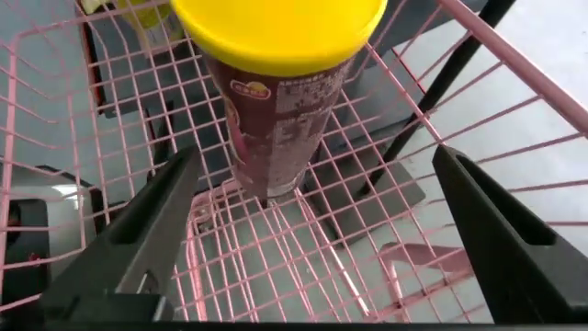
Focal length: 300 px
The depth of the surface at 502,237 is 8 cm.
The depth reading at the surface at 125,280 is 7 cm.
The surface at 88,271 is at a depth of 7 cm.
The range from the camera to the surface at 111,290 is 6 cm.
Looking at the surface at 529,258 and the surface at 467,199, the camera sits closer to the surface at 529,258.
